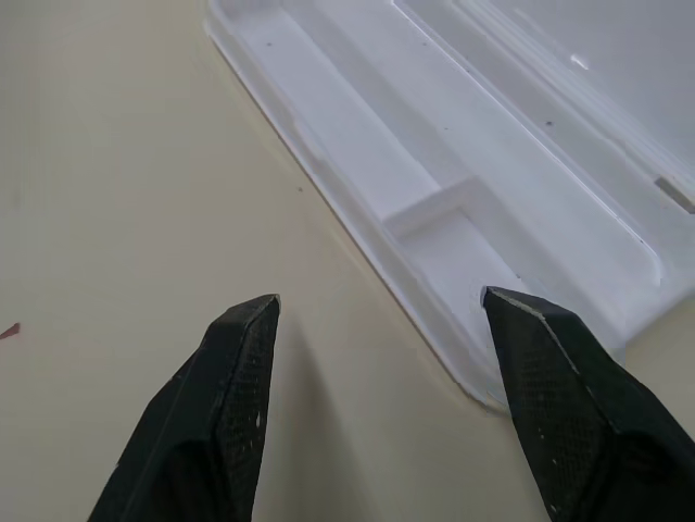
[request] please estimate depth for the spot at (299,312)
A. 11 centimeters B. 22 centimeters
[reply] A
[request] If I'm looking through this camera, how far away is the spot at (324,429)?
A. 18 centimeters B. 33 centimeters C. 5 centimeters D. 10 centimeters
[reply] D
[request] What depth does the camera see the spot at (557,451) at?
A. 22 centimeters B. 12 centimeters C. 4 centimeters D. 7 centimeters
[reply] D
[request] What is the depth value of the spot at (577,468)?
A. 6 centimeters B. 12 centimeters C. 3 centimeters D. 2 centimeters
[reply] A
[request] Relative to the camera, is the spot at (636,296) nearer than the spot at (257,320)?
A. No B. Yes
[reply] A
